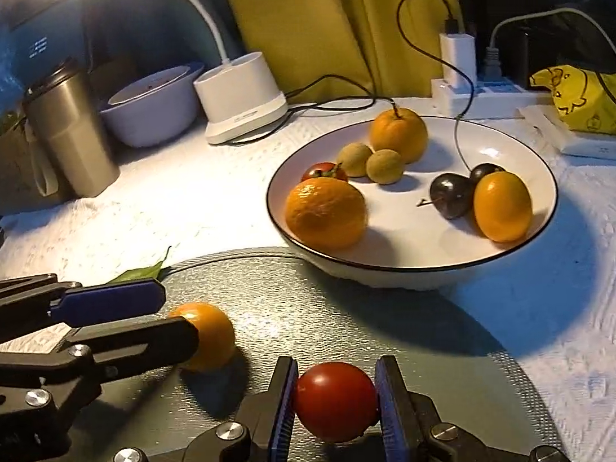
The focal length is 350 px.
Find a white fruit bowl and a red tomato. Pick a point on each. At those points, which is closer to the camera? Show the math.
White fruit bowl: pixel (410, 248), depth ≈ 18.3 cm
Red tomato: pixel (335, 400), depth ≈ 10.0 cm
Compare the depths: 10.0 < 18.3
Closer to the camera: red tomato
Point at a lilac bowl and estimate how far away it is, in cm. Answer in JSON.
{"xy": [159, 105], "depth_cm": 33.6}
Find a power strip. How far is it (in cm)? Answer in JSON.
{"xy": [497, 100], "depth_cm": 28.2}
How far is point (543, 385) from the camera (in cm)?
12.4
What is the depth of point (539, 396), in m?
0.12
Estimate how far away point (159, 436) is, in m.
0.14
